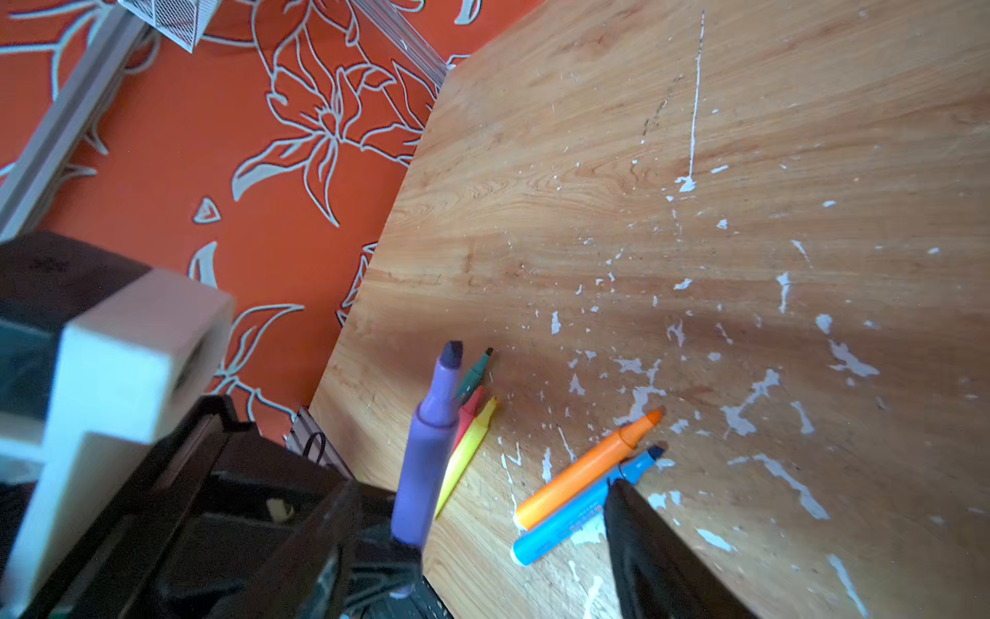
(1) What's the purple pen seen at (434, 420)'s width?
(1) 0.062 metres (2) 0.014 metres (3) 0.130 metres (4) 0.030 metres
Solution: 2
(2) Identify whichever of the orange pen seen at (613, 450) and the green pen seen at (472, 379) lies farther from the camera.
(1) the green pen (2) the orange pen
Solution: 1
